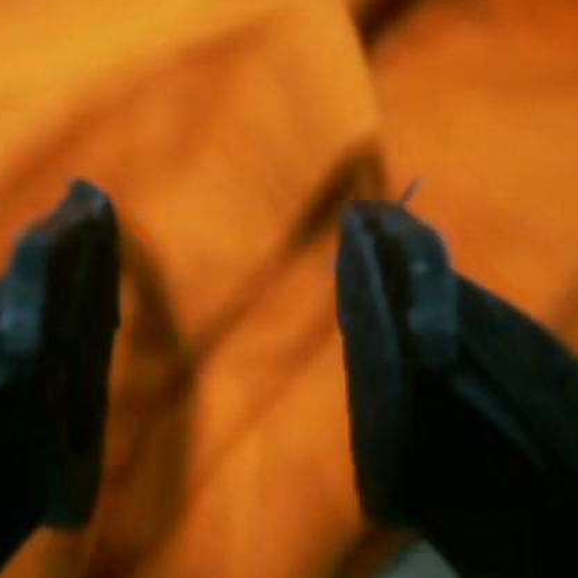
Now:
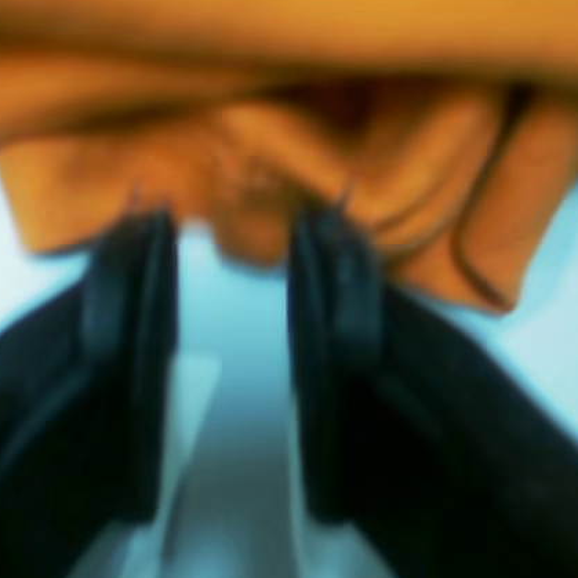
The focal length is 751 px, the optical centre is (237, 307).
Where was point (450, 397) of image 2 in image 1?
on the gripper
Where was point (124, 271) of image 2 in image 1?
on the gripper
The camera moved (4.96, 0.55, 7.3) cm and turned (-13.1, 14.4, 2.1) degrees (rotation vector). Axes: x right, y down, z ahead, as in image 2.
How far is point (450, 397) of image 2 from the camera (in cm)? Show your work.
Same point in image 1: it moves with the camera, so can't triangulate
Depth by eye ~ 7.4 cm
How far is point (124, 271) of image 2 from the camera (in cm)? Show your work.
Same point in image 1: it moves with the camera, so can't triangulate
Depth by eye ~ 8.6 cm
